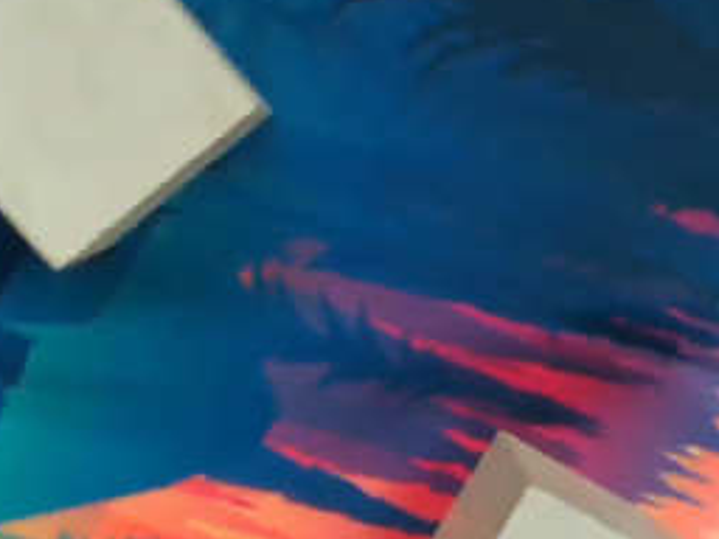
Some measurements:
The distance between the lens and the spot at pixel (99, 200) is 11 inches.
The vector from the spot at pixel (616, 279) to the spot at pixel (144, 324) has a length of 5 inches.
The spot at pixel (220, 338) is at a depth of 14 inches.
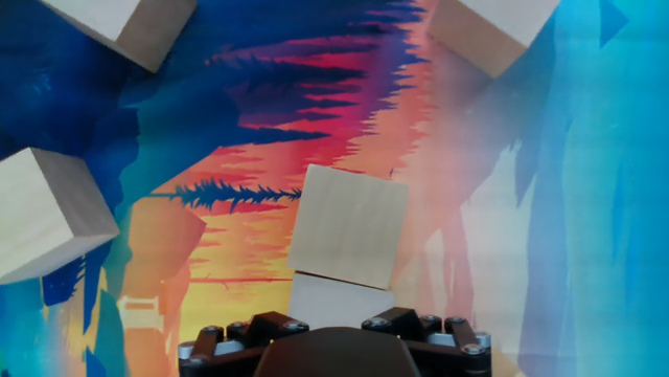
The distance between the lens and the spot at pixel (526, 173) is 13 inches.
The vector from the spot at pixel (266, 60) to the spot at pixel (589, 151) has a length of 9 inches.
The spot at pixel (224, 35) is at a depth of 13 inches.
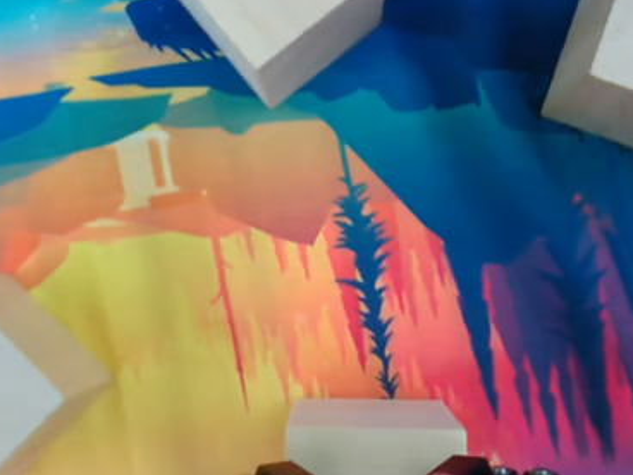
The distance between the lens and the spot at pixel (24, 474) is 12 inches.
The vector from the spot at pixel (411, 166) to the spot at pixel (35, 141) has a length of 6 inches.
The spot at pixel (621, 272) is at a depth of 12 inches.
